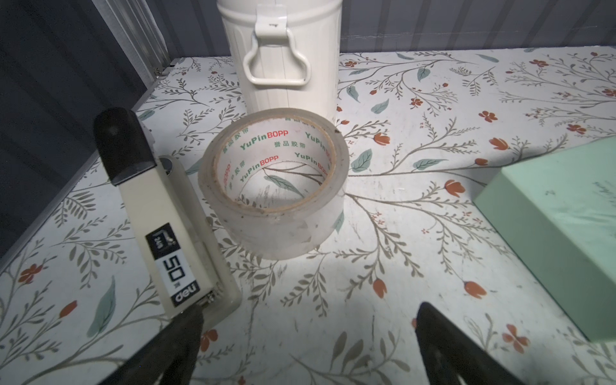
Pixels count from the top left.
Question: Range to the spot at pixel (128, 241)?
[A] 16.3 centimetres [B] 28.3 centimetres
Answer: [A]

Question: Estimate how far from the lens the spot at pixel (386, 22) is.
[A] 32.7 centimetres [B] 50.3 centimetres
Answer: [A]

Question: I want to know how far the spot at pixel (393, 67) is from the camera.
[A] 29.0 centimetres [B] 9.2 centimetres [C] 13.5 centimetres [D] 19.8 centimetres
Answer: [A]

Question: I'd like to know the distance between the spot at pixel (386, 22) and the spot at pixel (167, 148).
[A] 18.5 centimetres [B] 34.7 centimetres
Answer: [B]

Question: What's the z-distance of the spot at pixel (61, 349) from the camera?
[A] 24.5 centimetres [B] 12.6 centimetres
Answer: [B]

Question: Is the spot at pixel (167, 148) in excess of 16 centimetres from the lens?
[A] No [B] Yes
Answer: [B]

